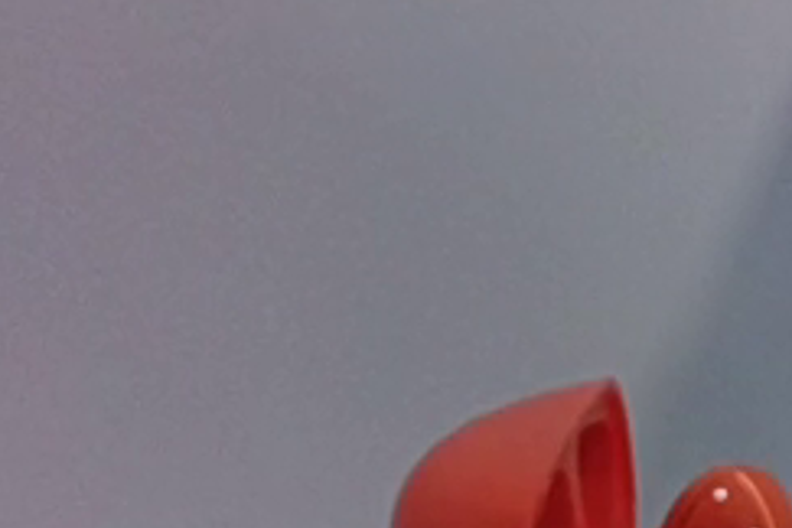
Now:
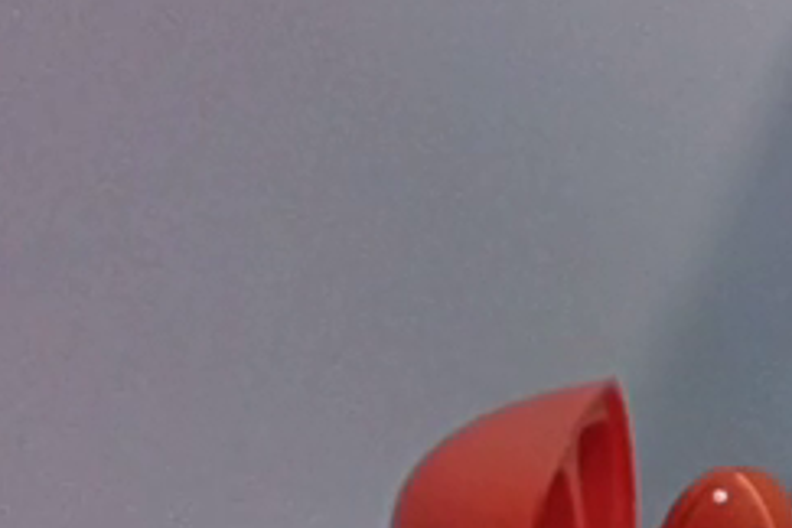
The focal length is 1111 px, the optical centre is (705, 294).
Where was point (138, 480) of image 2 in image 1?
[132, 522]
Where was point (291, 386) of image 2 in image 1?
[286, 432]
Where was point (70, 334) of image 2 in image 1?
[67, 375]
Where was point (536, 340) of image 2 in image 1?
[530, 392]
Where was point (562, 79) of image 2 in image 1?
[559, 133]
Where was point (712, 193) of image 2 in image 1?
[706, 248]
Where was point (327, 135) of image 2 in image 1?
[326, 184]
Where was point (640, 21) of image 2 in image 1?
[637, 76]
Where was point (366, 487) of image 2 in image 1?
out of view
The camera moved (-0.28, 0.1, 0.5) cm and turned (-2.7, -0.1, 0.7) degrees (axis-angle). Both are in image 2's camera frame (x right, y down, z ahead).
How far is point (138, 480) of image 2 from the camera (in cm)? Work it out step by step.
Same point in image 1: (132, 522)
Lens distortion: too large to triangulate
Depth by eye: about 53.6 cm
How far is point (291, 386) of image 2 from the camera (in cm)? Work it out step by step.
Same point in image 1: (286, 432)
Lens distortion: too large to triangulate
Depth by eye: about 57.3 cm
